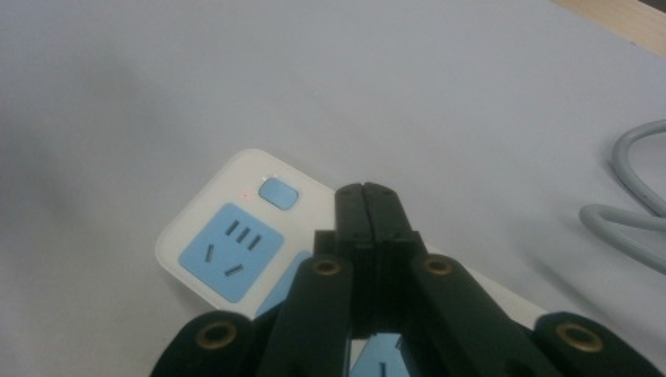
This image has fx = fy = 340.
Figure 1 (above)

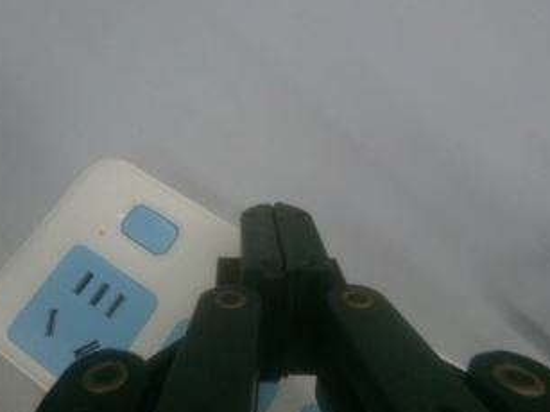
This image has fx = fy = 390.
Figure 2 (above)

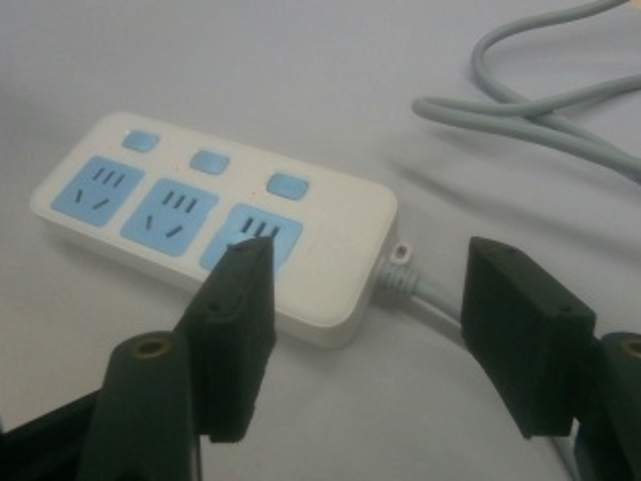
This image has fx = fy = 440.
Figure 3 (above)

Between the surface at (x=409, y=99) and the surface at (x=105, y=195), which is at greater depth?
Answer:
surface at (x=409, y=99)
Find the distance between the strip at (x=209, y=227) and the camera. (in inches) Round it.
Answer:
7
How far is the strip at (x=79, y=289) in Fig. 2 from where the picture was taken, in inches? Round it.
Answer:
4
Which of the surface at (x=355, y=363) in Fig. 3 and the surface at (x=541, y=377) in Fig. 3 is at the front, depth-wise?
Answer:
surface at (x=541, y=377) in Fig. 3
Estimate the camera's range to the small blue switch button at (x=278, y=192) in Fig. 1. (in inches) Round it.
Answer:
6
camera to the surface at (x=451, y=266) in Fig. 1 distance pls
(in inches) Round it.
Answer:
3
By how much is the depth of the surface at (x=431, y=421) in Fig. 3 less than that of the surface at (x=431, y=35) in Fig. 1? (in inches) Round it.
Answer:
3
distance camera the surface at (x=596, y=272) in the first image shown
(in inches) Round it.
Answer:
7
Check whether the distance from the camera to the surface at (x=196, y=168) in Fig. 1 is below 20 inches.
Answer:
Yes
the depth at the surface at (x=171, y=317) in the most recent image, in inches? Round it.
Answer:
8
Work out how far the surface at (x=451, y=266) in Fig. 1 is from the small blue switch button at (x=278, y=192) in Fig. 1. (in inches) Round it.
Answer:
4
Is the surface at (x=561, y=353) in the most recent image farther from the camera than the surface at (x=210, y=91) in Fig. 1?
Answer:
No
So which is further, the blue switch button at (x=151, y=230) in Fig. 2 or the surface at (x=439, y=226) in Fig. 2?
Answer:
surface at (x=439, y=226) in Fig. 2
